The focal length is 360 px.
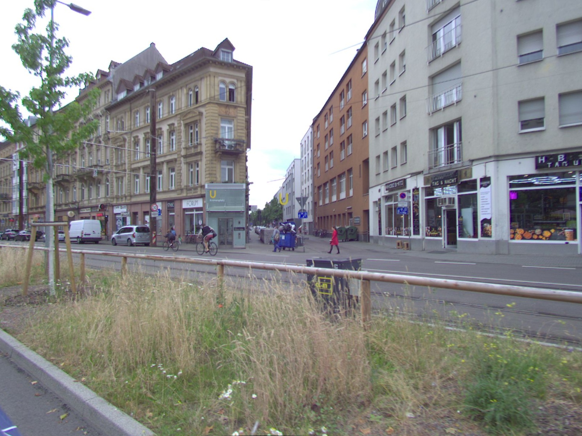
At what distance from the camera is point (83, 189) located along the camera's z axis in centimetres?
4680

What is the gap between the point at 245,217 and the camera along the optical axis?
25424mm

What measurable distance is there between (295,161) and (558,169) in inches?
2553

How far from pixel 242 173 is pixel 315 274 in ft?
72.8

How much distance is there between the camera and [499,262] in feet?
49.4

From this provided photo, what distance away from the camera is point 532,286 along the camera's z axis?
29.8 ft

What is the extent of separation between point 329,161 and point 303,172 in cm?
2027

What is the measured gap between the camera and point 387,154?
92.2ft

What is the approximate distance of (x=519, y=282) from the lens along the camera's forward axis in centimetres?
979

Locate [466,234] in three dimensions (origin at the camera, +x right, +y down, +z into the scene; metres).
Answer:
(9.12, 0.86, 19.61)

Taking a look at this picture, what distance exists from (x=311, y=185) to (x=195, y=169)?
30129 mm

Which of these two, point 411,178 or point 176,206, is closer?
point 411,178

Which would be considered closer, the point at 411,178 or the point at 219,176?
the point at 411,178

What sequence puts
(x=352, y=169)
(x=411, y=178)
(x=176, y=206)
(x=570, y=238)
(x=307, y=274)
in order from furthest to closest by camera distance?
(x=352, y=169) > (x=176, y=206) > (x=411, y=178) > (x=570, y=238) > (x=307, y=274)

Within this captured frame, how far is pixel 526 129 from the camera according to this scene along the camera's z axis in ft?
56.2

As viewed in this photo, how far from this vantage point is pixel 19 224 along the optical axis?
64.2 metres

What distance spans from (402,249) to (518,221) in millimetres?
6629

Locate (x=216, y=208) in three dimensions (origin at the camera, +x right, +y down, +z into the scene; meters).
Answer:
(-4.99, -0.63, 23.90)

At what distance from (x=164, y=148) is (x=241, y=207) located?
572 inches

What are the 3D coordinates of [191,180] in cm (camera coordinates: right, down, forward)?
(-926, -342, 3310)

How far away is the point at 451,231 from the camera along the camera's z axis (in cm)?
2204

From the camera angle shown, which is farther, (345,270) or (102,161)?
(102,161)

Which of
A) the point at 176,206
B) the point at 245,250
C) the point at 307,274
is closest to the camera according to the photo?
the point at 307,274
